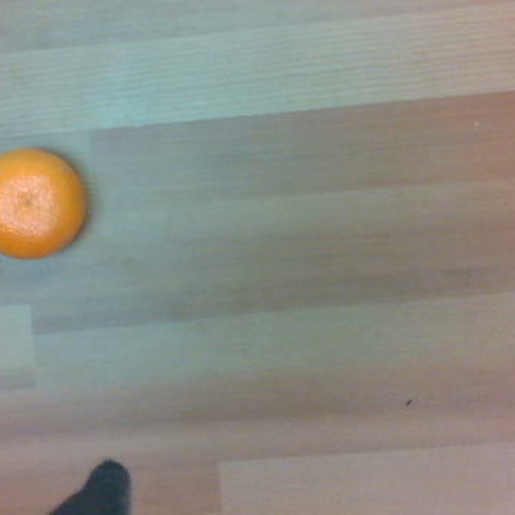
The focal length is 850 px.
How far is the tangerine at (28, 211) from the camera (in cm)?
41.0
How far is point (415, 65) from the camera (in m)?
0.436
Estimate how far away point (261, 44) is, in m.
0.440
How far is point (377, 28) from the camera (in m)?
0.438
